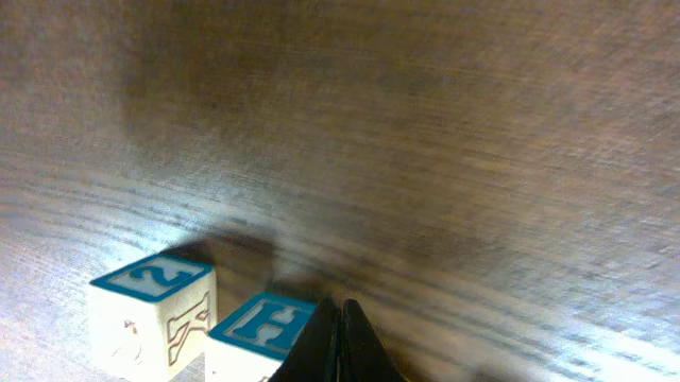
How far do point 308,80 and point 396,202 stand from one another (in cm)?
4.6

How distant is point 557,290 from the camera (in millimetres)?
93

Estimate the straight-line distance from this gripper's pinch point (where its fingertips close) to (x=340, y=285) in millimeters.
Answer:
20

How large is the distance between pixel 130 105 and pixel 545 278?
0.153 meters

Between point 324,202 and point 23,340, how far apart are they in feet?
0.628

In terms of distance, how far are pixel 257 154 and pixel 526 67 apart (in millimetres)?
83

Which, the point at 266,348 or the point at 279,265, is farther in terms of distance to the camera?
the point at 279,265

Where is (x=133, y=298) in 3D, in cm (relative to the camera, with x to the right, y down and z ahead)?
(-6.3, 3.4, 10.5)

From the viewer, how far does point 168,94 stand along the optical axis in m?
0.125

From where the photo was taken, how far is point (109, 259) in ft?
0.490

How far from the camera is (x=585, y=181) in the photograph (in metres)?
0.087

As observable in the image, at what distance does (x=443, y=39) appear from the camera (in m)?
0.092

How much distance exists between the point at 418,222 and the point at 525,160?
3.3 cm

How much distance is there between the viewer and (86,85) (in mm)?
138

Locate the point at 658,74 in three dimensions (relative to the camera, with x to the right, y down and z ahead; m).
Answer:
(0.074, -0.027, 0.079)

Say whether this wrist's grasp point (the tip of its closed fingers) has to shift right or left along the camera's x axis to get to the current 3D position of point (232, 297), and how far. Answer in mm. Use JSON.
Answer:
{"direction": "left", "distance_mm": 39}

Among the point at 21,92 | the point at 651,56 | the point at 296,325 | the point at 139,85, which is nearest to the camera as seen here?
the point at 651,56

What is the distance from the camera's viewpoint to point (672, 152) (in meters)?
0.080

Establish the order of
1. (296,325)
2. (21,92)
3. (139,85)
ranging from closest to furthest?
(296,325) < (139,85) < (21,92)

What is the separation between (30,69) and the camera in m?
0.147

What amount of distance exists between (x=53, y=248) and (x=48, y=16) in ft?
0.335

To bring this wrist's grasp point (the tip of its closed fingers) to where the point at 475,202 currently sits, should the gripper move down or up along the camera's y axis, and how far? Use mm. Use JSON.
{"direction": "up", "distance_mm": 31}

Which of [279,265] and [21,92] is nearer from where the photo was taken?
[279,265]

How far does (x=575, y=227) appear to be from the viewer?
0.292 ft

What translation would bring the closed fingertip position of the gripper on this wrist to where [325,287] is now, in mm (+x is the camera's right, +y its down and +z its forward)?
(-4, -2, 21)

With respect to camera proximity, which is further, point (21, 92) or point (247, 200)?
point (21, 92)

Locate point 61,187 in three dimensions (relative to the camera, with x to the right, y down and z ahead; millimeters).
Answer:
(-123, -1, 152)
